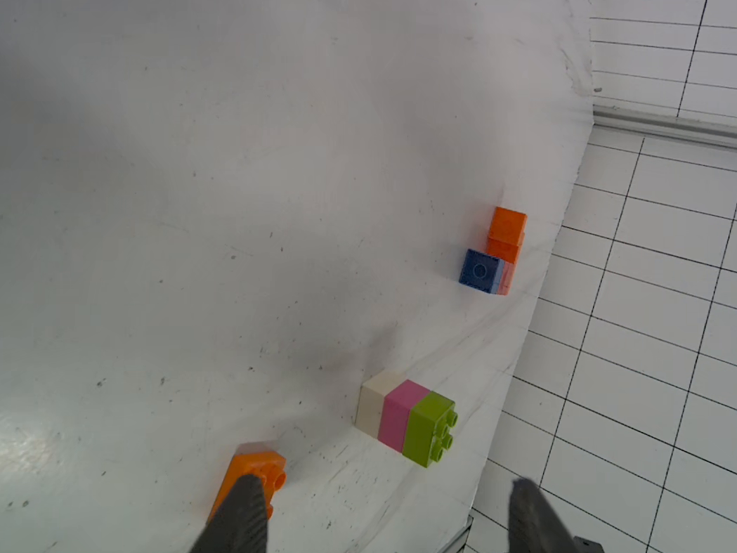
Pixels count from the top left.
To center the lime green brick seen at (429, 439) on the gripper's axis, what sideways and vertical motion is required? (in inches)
Aligning the claw with the lime green brick seen at (429, 439) in the gripper's frame takes 0.9 inches to the right and 6.4 inches down.
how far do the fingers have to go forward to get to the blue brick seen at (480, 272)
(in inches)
The blue brick seen at (480, 272) is 12.7 inches ahead.
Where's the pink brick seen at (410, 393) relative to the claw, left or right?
My answer: right.
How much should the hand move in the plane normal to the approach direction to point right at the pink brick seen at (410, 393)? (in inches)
The in-plane displacement from the gripper axis to the pink brick seen at (410, 393) amounts to 0.5 inches to the right and 6.2 inches down.
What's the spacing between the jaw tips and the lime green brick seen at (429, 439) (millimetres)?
My estimate: 224 millimetres.
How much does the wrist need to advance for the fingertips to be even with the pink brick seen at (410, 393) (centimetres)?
18.8 centimetres more.
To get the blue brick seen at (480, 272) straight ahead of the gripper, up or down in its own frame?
For pointing at the blue brick seen at (480, 272), the required vertical shift in the gripper's frame is down.
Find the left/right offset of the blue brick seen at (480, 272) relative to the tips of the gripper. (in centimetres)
It comes to 8.3 centimetres to the right.
